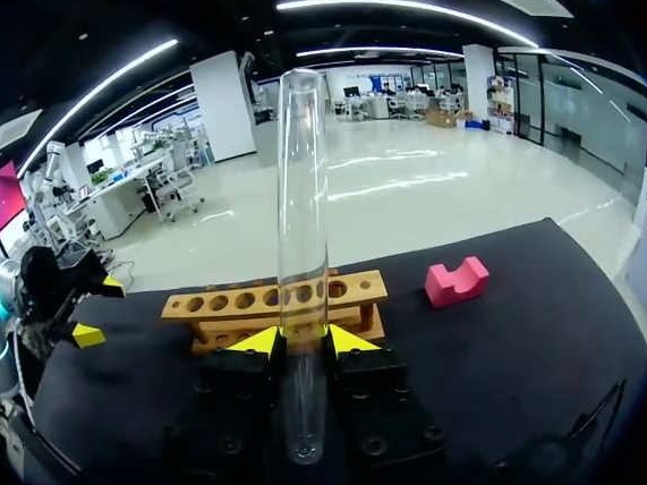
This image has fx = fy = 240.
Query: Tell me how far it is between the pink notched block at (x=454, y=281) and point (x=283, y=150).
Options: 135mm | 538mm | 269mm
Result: 269mm
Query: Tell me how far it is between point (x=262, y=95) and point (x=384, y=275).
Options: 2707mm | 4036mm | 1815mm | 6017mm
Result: 6017mm
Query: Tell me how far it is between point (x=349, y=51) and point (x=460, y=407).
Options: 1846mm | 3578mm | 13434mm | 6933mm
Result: 6933mm
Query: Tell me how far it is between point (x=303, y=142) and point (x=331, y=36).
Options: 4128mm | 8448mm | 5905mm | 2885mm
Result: 5905mm
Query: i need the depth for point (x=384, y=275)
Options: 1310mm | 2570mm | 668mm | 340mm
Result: 340mm
